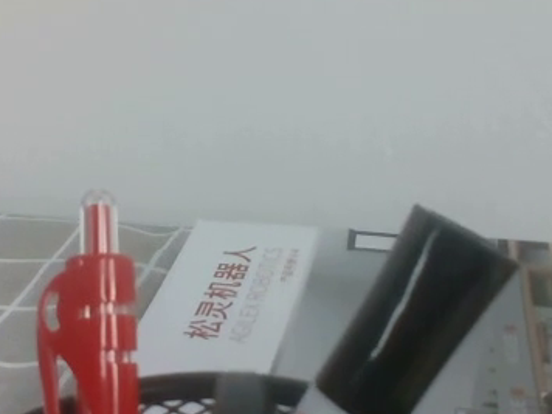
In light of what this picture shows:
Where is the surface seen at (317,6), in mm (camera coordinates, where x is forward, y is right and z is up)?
(402, 16, 83)

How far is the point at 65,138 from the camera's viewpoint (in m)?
0.459

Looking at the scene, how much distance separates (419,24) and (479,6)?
24mm

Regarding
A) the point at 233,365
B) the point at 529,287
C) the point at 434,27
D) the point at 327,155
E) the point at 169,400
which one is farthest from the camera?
the point at 327,155

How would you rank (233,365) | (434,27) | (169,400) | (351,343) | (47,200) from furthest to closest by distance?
(47,200), (434,27), (233,365), (169,400), (351,343)

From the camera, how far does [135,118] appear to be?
17.50 inches

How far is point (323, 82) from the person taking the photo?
41.6cm

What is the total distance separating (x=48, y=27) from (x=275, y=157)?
4.77 inches

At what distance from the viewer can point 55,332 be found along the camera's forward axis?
152mm

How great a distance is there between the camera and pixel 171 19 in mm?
419

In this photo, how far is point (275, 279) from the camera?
1.165 ft

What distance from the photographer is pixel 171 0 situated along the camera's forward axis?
0.415 metres

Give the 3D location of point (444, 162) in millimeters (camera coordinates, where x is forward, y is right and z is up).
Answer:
(419, 72, 19)

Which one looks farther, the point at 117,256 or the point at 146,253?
the point at 146,253

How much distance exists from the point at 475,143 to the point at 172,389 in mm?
278

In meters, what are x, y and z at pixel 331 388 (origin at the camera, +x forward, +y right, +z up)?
(0.139, 0.008, -0.027)

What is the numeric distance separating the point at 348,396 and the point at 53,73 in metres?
0.341

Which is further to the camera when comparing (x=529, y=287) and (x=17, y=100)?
(x=17, y=100)

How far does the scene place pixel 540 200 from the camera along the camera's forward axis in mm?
417

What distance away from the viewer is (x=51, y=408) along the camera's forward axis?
0.149m

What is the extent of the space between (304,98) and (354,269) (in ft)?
0.309

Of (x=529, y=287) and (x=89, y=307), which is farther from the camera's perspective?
(x=529, y=287)

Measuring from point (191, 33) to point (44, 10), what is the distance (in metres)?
0.071
